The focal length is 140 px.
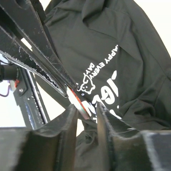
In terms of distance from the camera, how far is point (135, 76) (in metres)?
0.29

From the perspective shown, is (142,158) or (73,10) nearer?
(142,158)

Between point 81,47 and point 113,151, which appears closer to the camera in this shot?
point 113,151

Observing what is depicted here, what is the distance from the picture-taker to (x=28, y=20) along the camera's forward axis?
0.10 m

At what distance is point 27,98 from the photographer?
0.56 m

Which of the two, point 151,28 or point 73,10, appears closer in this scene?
point 151,28

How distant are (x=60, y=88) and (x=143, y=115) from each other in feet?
0.51

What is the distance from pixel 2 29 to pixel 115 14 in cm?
28.2

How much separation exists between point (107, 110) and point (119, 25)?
0.25 metres

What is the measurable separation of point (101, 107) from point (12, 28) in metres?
0.09

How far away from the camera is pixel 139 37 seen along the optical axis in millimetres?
283

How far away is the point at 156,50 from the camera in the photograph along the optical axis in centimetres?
25.9

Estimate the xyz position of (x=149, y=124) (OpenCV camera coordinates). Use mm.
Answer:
(102, 62, 218)

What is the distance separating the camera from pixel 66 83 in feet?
0.42

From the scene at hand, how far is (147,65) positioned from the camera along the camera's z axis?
27.4 centimetres

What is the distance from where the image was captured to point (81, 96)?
1.241 feet

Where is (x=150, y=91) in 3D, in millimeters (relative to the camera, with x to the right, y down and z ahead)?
(124, 11, 263)
